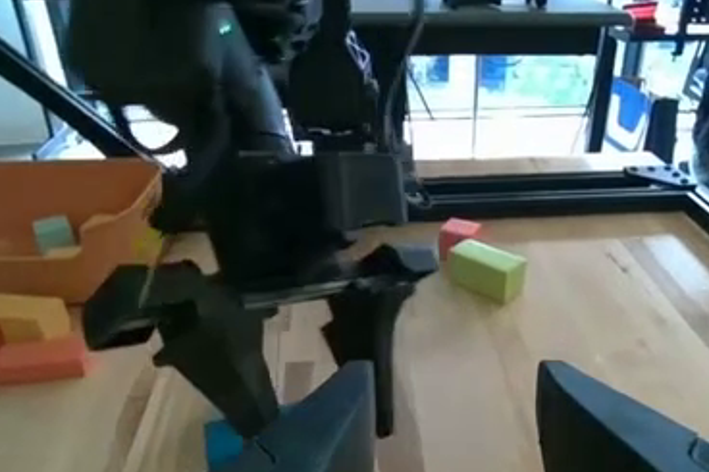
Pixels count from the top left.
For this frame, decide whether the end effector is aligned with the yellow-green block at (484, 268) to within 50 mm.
nope
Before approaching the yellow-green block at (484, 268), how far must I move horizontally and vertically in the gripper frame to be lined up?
right by 0.053 m, down by 0.119 m
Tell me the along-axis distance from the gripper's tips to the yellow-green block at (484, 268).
0.394 m
